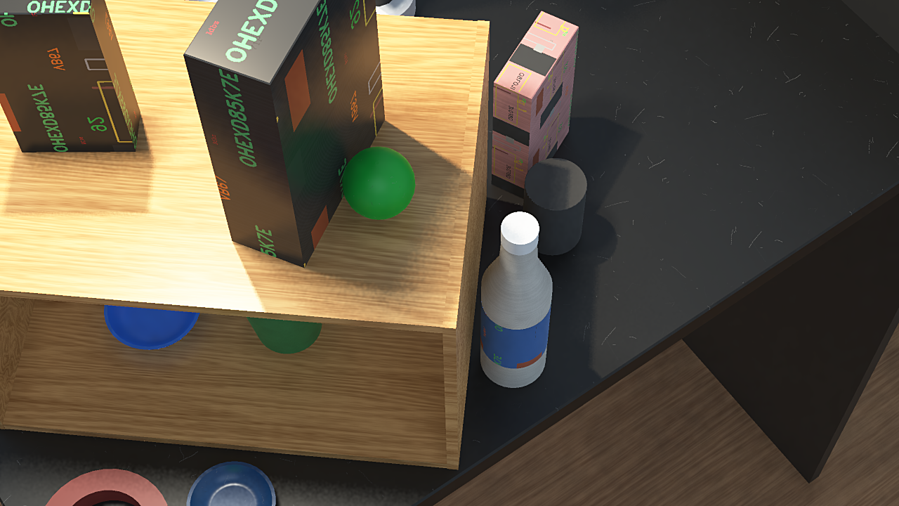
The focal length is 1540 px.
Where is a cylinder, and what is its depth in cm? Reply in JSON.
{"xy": [555, 203], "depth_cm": 139.9}
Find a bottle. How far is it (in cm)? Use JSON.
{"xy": [515, 306], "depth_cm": 127.0}
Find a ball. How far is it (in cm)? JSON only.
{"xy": [378, 183], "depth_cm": 112.8}
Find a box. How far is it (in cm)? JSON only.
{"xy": [286, 112], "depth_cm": 99.6}
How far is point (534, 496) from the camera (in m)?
2.325
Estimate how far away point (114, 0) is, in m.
1.282
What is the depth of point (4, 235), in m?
1.168
